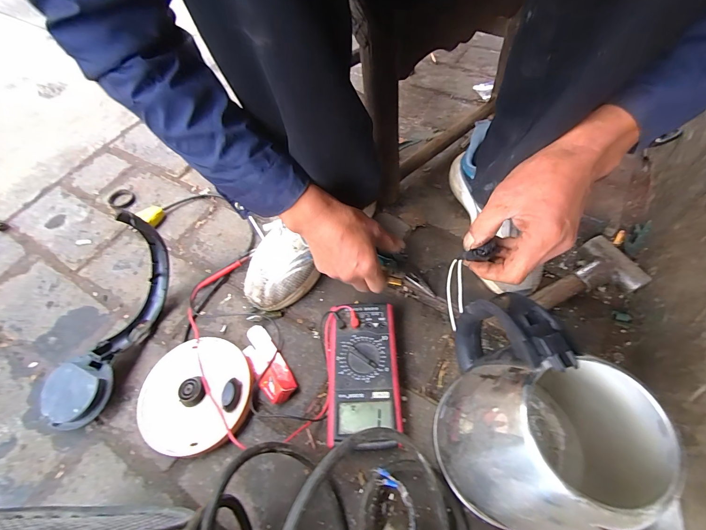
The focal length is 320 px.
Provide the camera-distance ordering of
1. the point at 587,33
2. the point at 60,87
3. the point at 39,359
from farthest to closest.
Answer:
the point at 60,87
the point at 39,359
the point at 587,33

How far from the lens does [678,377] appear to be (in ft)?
1.087

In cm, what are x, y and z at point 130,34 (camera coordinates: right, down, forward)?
(-16.8, -17.4, 24.2)

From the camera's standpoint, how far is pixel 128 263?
0.561m

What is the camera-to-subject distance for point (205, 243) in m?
0.568

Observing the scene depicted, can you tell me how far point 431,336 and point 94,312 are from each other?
54.8 cm

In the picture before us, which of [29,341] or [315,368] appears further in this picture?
[29,341]

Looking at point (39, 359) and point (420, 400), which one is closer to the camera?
point (420, 400)

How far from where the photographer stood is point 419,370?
42.8 cm

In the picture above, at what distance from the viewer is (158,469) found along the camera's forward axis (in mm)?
392

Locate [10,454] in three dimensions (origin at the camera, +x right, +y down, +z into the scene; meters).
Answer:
(-0.455, 0.253, 0.422)

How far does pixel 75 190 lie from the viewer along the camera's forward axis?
681 mm

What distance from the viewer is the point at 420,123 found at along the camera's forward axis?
715mm

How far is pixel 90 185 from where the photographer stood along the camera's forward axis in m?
0.684

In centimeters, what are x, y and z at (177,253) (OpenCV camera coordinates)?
(-31.3, -2.0, 56.5)

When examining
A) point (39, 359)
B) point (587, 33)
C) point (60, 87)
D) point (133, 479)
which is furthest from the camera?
point (60, 87)

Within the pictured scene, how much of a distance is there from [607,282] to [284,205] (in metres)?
0.470

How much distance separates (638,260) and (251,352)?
0.611m

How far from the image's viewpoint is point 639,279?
0.442 meters

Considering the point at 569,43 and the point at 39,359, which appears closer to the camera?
the point at 569,43

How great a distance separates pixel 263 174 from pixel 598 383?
0.368 meters

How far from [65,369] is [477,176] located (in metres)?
0.623

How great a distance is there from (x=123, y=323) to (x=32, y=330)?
165 mm
